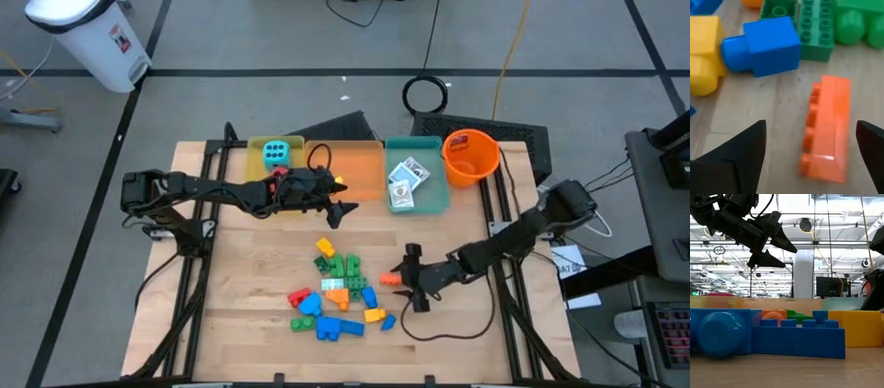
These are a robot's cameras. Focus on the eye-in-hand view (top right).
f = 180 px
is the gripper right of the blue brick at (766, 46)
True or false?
true
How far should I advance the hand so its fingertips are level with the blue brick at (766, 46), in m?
0.036 m
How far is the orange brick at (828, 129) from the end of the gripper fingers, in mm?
9 mm
